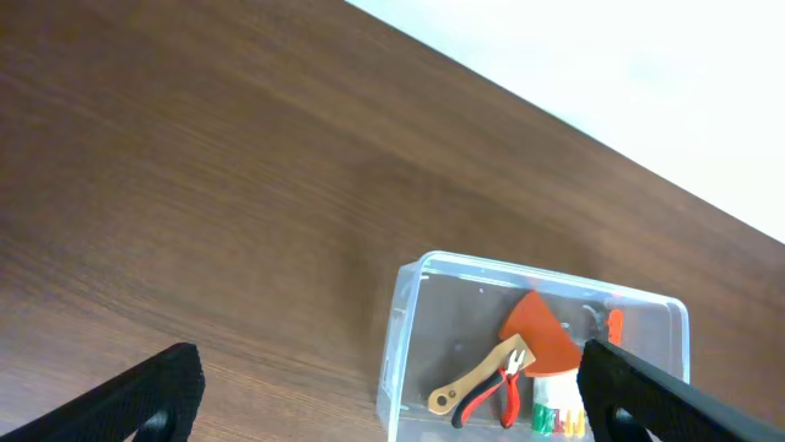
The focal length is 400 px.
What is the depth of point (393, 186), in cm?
46.4
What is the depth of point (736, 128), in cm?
43.9
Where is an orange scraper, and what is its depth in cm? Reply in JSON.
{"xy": [532, 323], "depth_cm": 46.4}
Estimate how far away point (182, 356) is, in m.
0.087
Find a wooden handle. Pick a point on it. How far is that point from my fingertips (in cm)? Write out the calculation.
Where the fingertips would meet: pixel (389, 363), depth ≈ 9.5 cm
Wooden handle: pixel (445, 397), depth ≈ 42.9 cm
Forward = object depth - fingertip depth = 42.9 - 9.5 = 33.4 cm
Right of the fingertips ≈ 5.7 cm
Down from the fingertips ≈ 15.5 cm
Distance = √(forward² + right² + down²) = √(33.4² + 5.7² + 15.5²) = 37.3 cm
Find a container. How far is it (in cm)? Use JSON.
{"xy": [459, 290], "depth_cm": 46.9}
